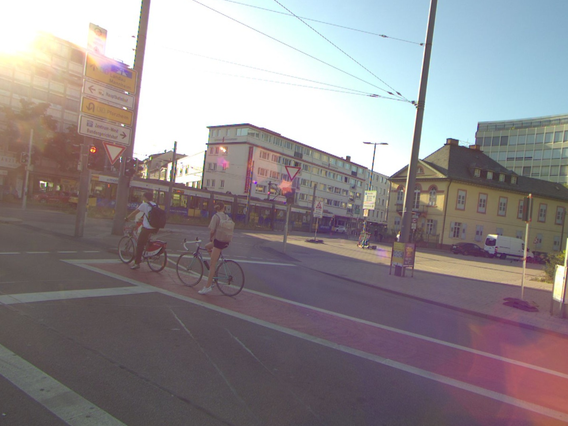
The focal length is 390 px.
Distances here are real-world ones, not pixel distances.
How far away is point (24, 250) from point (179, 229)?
16.3m

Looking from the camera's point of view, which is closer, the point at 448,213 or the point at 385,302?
the point at 385,302

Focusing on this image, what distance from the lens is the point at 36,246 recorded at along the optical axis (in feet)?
35.8

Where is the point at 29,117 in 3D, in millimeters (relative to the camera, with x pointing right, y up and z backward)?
(-26651, 9661, -44038)

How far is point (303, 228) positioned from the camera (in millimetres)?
54073

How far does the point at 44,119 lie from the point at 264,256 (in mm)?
41319

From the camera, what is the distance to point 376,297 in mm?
9759

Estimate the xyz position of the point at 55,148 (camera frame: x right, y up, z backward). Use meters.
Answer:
(-25.59, 6.92, -46.61)

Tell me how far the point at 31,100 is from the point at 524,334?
57294mm

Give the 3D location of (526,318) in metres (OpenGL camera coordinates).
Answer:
(5.73, -2.41, -8.78)

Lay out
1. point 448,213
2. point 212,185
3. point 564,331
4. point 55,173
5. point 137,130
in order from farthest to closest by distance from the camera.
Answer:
point 212,185 > point 55,173 > point 448,213 > point 137,130 > point 564,331

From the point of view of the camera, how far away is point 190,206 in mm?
42174

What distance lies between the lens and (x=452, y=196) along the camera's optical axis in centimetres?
4939

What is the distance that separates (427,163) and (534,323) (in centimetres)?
4742

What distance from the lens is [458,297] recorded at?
35.9 feet

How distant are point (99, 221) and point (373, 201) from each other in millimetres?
20753

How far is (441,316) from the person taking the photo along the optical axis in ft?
27.4

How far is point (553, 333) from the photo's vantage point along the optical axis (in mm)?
7825

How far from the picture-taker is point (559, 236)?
54179 mm

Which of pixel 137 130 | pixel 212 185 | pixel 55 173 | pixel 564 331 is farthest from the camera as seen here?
pixel 212 185

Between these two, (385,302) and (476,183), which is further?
(476,183)

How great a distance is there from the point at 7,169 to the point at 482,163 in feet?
197

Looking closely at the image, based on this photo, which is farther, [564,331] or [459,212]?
[459,212]
